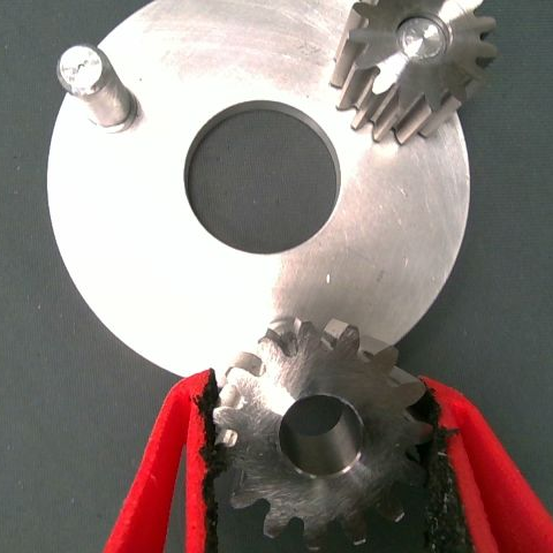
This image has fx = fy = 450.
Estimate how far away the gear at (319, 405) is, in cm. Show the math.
Physical size: about 3.6 cm
Edges: (306, 323), (338, 519)
Apparent size = sqrt((338 - 306)^2 + (519 - 323)^2) = 199 px
Depth = focal length * physical size / apparent size = 450 * 3.6 / 199 = 8.1 cm
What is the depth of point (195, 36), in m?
0.141
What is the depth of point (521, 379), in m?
0.148
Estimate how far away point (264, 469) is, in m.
0.080
